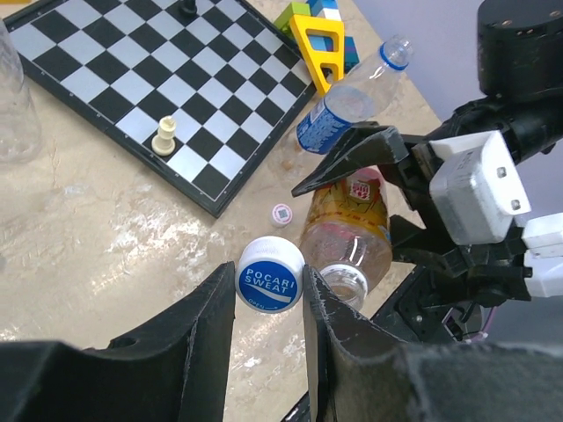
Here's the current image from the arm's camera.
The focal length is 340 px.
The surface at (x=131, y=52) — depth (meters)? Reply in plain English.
The surface at (x=131, y=52) has a depth from the camera of 0.422 m.
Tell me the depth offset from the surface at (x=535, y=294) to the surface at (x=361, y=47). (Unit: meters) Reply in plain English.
The extra depth of the surface at (x=361, y=47) over the surface at (x=535, y=294) is 0.242 m.
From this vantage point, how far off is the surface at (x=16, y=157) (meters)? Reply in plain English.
By my estimate, the surface at (x=16, y=157) is 0.352 m from the camera.
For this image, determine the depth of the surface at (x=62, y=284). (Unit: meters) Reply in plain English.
Looking through the camera, the surface at (x=62, y=284) is about 0.339 m away.
